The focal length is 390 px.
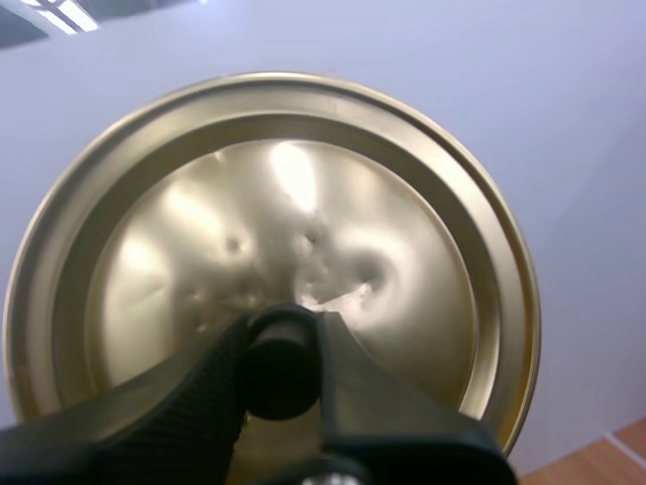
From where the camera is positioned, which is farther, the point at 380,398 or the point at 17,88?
the point at 17,88

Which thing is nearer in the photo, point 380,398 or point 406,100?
point 380,398

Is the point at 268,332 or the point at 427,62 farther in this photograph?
the point at 427,62

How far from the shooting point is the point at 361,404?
0.063 m

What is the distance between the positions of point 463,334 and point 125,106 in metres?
0.388

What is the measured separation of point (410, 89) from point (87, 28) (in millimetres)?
336

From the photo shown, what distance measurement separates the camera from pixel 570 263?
1.850 feet

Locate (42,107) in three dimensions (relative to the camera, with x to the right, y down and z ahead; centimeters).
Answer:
(-27.6, -12.9, 37.4)

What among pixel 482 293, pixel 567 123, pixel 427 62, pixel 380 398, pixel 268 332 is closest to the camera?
pixel 380 398

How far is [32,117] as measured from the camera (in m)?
0.374

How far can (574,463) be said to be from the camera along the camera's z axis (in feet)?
2.110

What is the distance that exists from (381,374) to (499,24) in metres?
0.513

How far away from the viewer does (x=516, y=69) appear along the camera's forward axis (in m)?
0.478

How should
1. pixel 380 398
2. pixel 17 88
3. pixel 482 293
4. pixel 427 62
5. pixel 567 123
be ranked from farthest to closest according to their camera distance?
pixel 567 123
pixel 427 62
pixel 17 88
pixel 482 293
pixel 380 398

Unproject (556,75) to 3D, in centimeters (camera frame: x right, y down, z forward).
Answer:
(28.7, -21.1, 49.2)

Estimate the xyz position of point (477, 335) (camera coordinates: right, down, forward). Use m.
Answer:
(0.058, 0.037, 0.155)

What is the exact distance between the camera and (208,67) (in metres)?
0.399

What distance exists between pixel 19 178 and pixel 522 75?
0.571m

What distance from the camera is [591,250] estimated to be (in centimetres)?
56.7

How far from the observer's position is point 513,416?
0.148 metres

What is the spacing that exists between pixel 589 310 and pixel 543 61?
37.1 centimetres

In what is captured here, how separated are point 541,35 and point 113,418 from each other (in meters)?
0.581

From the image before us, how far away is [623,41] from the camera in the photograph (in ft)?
1.652
